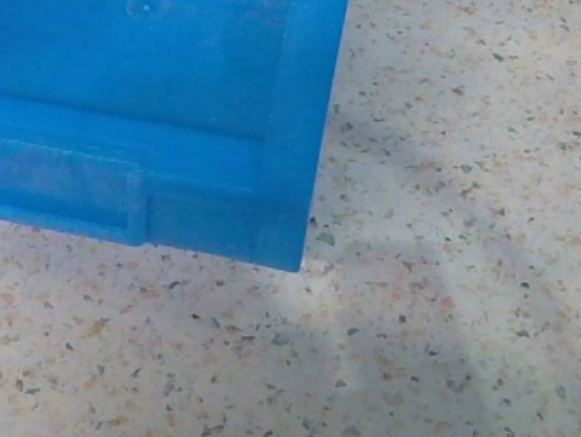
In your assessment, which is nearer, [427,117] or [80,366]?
[80,366]

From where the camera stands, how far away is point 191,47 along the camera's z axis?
24.2 cm

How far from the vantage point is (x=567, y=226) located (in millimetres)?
217

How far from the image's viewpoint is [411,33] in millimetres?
261

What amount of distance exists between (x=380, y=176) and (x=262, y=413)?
8.5 cm

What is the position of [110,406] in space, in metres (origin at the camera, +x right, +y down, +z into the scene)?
(-0.046, 0.048, 0.175)

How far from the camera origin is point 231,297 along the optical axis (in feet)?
0.638

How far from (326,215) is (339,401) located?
0.057m

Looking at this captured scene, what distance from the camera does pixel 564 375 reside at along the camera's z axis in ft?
0.624

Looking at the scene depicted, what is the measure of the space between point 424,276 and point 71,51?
0.145 m

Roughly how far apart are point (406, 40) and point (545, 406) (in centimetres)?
13.9

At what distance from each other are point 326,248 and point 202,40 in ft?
0.309

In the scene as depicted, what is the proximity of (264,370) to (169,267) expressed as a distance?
40 millimetres

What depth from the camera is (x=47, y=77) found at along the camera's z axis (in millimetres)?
229

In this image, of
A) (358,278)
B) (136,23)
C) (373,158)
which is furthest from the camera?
(136,23)

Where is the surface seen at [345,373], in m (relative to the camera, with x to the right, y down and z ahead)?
(0.014, 0.040, 0.185)

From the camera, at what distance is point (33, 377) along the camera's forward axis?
177 millimetres

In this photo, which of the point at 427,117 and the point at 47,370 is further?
the point at 427,117

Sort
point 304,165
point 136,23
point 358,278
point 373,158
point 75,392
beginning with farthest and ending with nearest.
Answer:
point 136,23, point 373,158, point 358,278, point 75,392, point 304,165

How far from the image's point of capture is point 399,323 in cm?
19.5

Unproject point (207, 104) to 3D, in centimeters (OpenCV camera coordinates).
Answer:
(-2.8, -3.9, 22.8)

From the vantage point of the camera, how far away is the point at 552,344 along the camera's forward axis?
19.5 centimetres

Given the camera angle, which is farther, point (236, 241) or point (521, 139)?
point (521, 139)
